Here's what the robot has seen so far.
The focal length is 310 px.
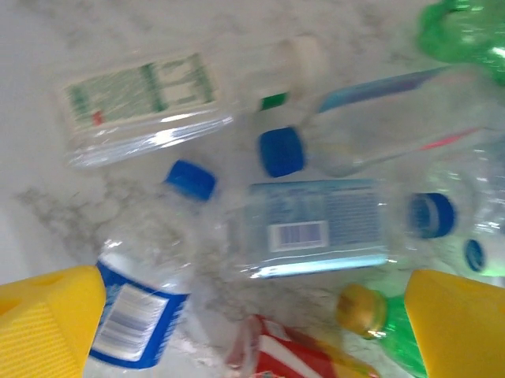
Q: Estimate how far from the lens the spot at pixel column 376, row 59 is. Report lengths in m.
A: 0.250 meters
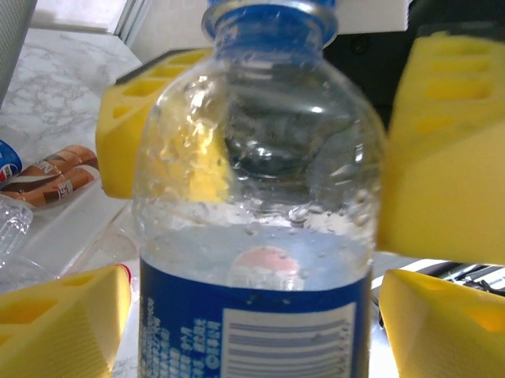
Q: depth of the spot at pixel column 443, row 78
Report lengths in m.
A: 0.069 meters
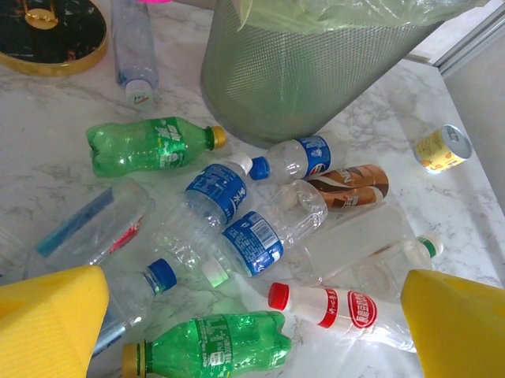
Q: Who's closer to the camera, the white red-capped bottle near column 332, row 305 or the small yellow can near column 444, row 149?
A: The white red-capped bottle
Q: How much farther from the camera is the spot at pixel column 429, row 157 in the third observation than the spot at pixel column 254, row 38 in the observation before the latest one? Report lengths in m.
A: 0.500 meters
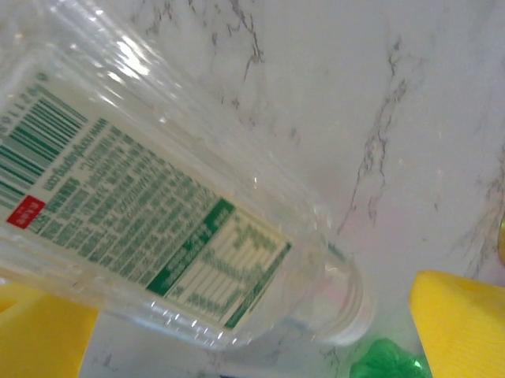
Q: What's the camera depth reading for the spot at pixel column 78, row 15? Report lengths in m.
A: 0.093 meters
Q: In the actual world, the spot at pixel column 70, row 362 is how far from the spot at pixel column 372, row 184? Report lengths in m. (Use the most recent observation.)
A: 0.151 meters
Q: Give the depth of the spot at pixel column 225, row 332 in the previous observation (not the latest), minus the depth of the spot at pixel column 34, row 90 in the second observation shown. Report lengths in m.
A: -0.243 meters
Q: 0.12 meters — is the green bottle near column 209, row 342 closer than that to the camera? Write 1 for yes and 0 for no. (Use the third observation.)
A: 0
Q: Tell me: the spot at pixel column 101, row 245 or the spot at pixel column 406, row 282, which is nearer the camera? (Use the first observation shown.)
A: The spot at pixel column 101, row 245
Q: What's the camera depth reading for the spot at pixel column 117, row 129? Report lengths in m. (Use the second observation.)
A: 0.077 meters
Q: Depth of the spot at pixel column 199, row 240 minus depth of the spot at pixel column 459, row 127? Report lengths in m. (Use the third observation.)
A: -0.368 meters
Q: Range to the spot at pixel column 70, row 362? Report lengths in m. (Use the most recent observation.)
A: 0.082 meters
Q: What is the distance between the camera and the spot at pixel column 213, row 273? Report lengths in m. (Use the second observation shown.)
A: 0.061 meters
